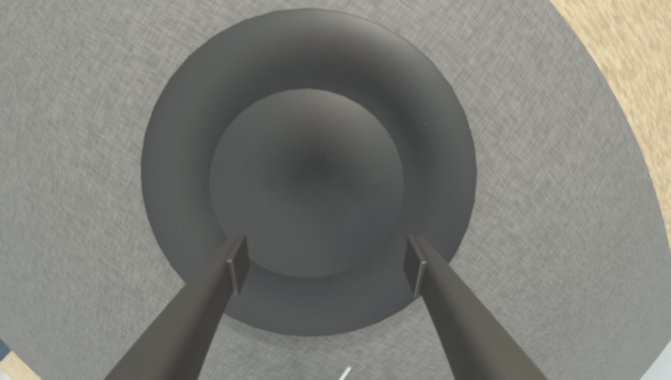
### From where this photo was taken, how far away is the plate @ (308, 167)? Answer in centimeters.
I'd say 18.3 centimeters.

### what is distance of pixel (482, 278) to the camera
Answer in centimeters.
Its depth is about 21.8 centimeters.

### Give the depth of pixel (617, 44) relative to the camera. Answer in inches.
The camera is 31.9 inches from pixel (617, 44).

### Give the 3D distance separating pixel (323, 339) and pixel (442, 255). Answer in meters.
About 0.122 meters, straight-line.

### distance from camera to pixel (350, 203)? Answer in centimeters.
About 19.0 centimeters.

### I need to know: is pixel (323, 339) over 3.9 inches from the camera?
yes

